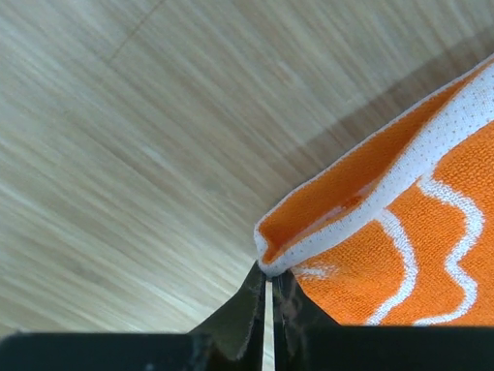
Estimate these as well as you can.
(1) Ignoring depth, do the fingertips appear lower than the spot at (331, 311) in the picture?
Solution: No
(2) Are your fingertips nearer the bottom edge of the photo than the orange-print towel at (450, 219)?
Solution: Yes
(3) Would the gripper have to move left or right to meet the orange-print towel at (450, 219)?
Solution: Right
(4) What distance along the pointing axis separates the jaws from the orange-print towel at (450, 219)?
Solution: 13 millimeters
